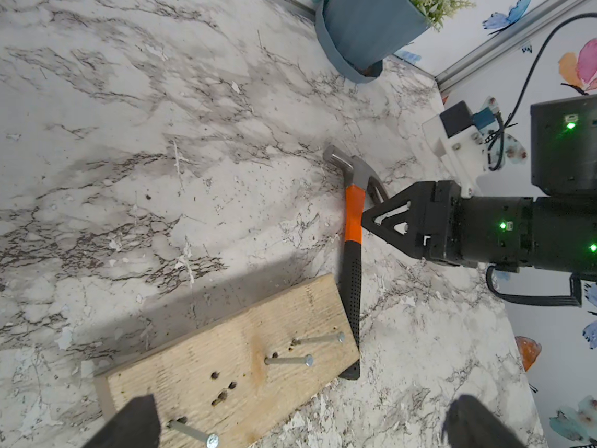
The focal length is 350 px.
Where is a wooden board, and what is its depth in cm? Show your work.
Pixel: (227, 347)
Endpoints: (204, 326), (257, 439)
Apparent span = sqrt((257 - 204)^2 + (439 - 326)^2) = 125 px
Actual span: about 8.4 cm
Distance from the camera = focal length * actual span / apparent span = 350 * 8.4 / 125 = 23.5 cm
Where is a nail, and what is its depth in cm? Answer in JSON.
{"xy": [210, 438], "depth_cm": 18.3}
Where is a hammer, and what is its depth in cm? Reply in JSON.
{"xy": [363, 184], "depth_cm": 44.7}
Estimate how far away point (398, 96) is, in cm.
62.4
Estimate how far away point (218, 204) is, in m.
0.33
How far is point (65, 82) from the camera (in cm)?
27.3
